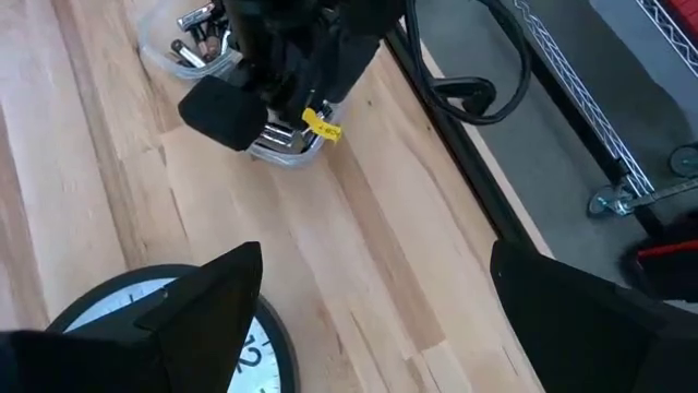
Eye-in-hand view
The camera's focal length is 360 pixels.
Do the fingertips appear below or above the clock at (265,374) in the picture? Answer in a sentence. The fingertips appear above the clock at (265,374) in the picture.
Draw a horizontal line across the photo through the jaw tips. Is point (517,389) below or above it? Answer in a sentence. Point (517,389) appears below the jaw tips in the photo.
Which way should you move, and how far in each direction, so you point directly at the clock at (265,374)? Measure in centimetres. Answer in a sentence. Lining up the fingers on the clock at (265,374) means moving them 7.0 cm left and 15.9 cm down.
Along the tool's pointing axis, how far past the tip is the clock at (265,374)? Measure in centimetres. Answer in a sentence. Moving straight along its axis, the tool tip reaches the level of the clock at (265,374) after 10.1 cm.
